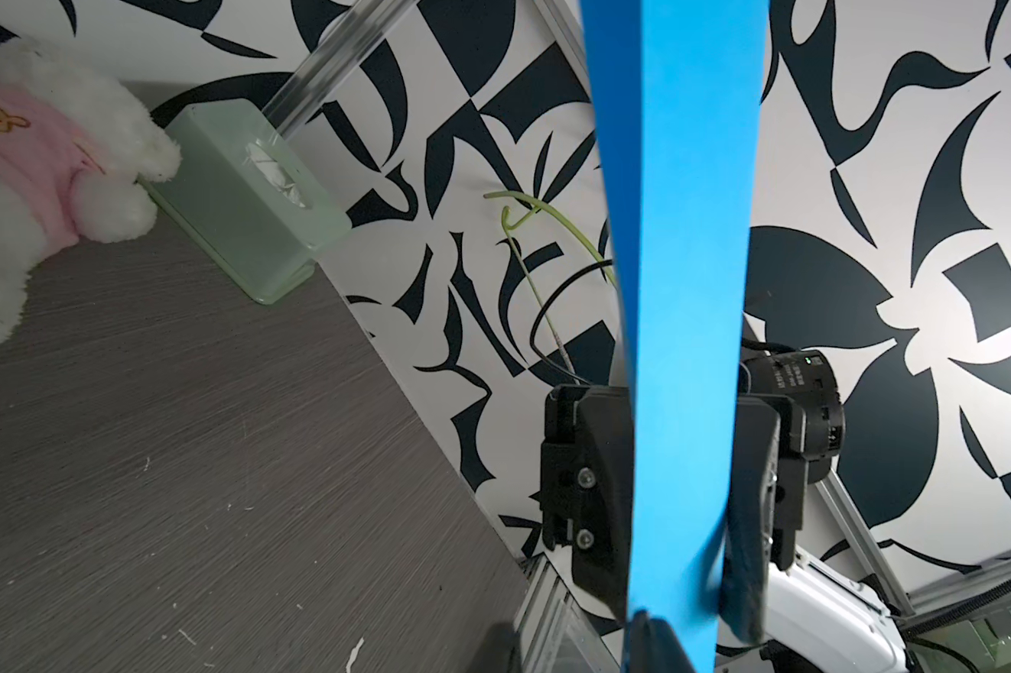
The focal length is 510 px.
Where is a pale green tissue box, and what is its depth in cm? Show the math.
Location: (243, 194)
Edge pixels: (196, 241), (290, 149)
Span in the image = sqrt((290 - 196)^2 + (241 - 149)^2) = 132 px
True span: about 15.1 cm
Depth = focal length * true span / span in the image = 510 * 15.1 / 132 = 58.3 cm
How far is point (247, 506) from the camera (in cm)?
49.1
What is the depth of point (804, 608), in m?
0.348
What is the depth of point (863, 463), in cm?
69.0
